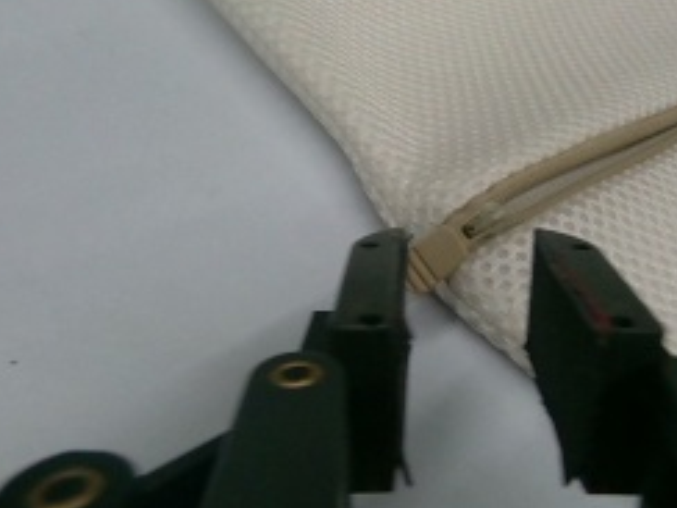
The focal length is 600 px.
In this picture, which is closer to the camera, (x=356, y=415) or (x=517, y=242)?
(x=356, y=415)

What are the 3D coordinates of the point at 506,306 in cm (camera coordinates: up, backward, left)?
(-1.1, -12.2, -3.5)

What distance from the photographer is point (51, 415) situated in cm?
12.5

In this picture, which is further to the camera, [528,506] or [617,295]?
[528,506]

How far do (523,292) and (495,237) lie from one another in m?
0.017

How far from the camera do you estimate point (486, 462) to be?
0.129 metres

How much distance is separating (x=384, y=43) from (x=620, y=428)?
14.5 centimetres

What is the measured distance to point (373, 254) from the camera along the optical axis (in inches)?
3.64

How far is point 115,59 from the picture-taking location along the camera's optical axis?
0.180m

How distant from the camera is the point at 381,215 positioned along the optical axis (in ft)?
0.500

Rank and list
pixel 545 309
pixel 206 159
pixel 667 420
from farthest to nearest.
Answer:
pixel 206 159, pixel 545 309, pixel 667 420

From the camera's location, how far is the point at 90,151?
0.528 ft

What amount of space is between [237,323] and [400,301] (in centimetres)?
6.5

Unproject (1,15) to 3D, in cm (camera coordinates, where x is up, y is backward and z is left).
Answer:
(7.0, -18.8, 9.8)

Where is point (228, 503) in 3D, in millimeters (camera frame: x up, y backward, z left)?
(-22, -54, 9)

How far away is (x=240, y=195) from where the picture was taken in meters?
0.155

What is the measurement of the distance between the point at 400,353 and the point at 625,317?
29 millimetres

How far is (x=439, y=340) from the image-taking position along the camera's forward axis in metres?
0.135

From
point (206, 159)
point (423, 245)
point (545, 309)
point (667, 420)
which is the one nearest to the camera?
point (667, 420)

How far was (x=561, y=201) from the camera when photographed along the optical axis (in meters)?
0.152

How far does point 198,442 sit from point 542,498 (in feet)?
0.238

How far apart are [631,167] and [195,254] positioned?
11.9cm

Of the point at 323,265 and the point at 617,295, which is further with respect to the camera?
the point at 323,265
